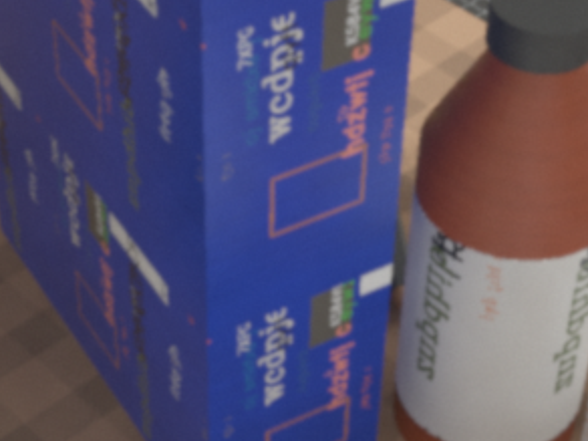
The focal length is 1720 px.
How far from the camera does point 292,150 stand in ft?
1.451

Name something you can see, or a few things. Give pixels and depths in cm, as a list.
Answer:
- box (204, 107): 41.6 cm
- bottle (510, 238): 47.9 cm

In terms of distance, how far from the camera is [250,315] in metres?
0.475

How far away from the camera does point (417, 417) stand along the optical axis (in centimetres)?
54.8

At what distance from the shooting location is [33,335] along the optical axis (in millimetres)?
594

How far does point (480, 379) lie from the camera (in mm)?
520

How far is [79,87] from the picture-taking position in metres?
0.493
